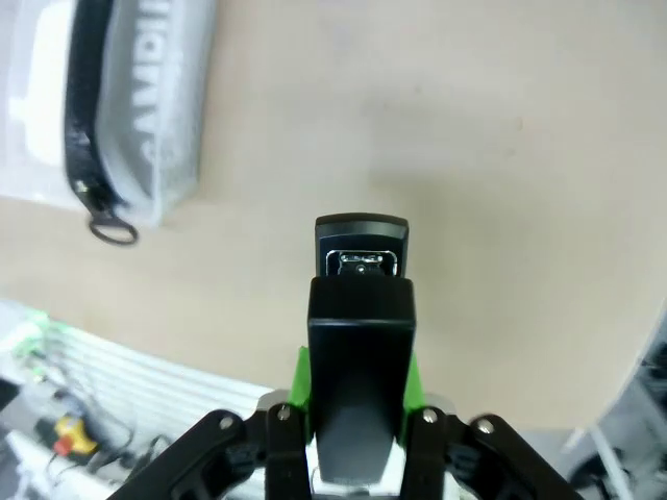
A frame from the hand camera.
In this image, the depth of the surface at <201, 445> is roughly 0.088 m.
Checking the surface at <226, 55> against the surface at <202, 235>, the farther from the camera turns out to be the surface at <202, 235>.
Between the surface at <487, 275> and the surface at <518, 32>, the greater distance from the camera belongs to the surface at <487, 275>.
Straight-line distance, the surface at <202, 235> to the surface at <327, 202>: 0.117 m.
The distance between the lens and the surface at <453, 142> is 0.244 m.
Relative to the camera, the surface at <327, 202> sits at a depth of 0.279 m.
